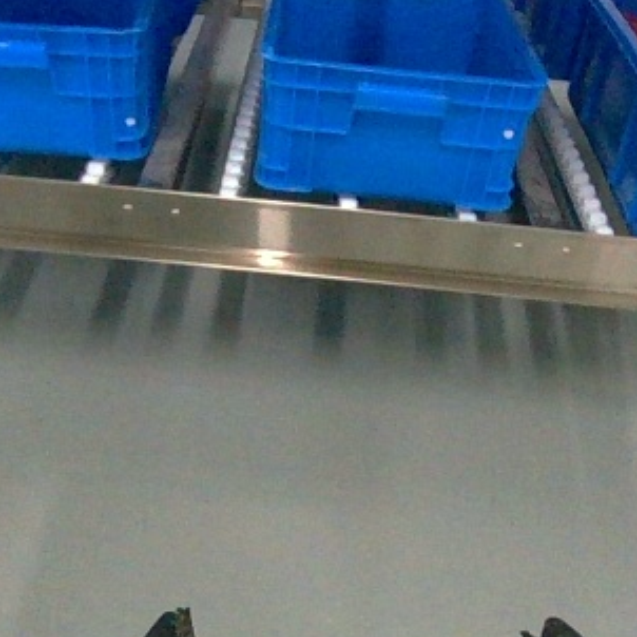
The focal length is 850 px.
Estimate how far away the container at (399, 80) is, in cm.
95.1
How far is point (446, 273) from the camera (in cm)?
103.4
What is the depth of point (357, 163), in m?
1.016
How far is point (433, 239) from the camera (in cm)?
100.3
